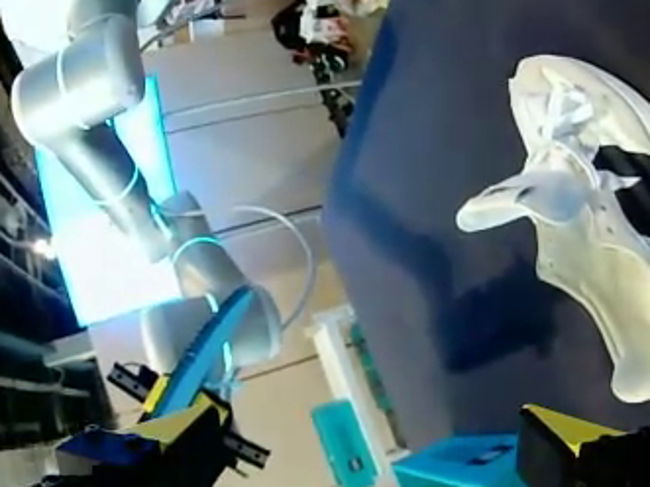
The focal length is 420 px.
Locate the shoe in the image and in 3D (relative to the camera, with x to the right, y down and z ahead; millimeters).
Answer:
(621, 236), at (176, -5, 202)

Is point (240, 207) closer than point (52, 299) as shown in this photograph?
Yes

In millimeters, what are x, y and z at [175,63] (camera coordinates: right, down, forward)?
(-1131, -1321, 2739)

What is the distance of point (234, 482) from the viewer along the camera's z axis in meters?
2.01

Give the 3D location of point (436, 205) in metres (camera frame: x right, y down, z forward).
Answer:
(0.162, -0.056, 0.589)

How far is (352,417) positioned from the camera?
5.600ft

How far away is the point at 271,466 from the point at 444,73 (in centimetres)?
221.2

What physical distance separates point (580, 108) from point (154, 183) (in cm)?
183.6

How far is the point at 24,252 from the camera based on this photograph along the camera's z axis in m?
4.90

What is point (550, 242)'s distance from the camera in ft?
0.84

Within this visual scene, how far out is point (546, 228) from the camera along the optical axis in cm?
25.8

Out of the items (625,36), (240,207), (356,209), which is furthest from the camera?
(240,207)

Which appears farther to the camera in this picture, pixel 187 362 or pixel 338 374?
pixel 338 374

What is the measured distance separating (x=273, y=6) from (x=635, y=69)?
3.05 meters

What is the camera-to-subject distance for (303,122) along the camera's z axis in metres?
2.71

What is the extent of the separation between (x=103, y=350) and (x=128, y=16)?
6.632 feet

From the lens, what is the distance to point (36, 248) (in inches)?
195.40

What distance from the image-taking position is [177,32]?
2.86 meters
